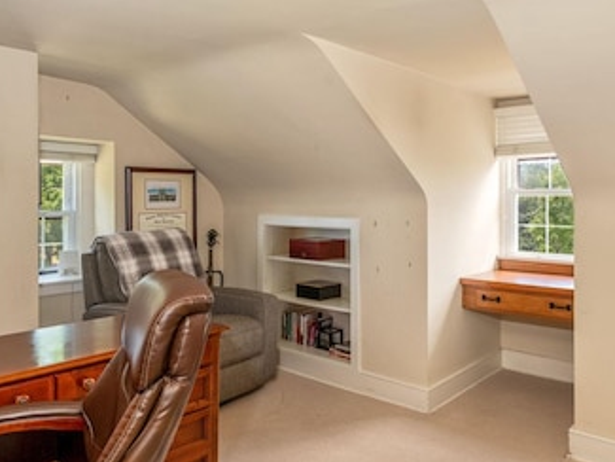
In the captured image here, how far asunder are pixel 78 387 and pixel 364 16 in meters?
1.78

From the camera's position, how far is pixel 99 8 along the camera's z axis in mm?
2528

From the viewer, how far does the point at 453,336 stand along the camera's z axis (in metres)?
3.57

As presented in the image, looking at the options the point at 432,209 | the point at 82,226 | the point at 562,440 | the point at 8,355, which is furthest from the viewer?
the point at 82,226

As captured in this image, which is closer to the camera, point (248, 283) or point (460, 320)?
point (460, 320)

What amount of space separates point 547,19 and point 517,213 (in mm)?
2229

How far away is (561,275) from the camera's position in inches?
143

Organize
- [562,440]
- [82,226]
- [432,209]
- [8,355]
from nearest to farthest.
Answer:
[8,355], [562,440], [432,209], [82,226]

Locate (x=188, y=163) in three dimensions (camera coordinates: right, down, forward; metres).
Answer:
(-0.91, -0.54, 4.72)

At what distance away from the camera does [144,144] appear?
4449 millimetres

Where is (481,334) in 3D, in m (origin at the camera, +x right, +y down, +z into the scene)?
(1.26, 0.74, 3.83)

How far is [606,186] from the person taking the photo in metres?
2.42

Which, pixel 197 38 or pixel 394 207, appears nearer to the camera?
pixel 197 38

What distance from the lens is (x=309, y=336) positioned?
13.8 ft

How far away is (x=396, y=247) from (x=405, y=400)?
3.18 feet

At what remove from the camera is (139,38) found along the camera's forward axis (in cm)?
295

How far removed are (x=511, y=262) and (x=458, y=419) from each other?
1.30 metres

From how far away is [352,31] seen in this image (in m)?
2.59

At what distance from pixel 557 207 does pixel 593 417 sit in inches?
65.8

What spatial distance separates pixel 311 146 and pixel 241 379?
5.08 ft

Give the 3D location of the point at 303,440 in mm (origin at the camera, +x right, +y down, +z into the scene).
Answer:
(0, 1119, 3016)

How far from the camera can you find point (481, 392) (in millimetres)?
3585
